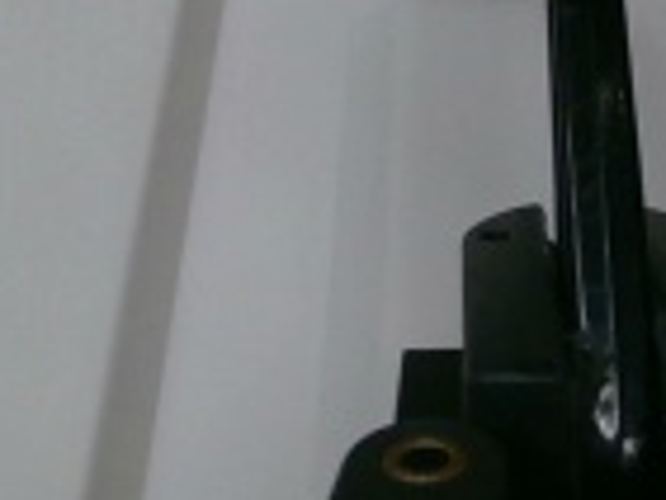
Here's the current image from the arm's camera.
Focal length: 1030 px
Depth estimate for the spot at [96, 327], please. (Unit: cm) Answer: About 13.6 centimetres from the camera.
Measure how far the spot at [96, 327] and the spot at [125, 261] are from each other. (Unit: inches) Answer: About 0.5 inches, straight-line.
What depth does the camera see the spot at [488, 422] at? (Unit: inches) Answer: Maybe 3.0 inches.
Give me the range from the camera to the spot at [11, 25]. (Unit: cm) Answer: I'd say 17.4 centimetres.
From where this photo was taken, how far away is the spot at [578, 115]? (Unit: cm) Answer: I'd estimate 9.1 centimetres.
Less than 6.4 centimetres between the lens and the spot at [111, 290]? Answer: no
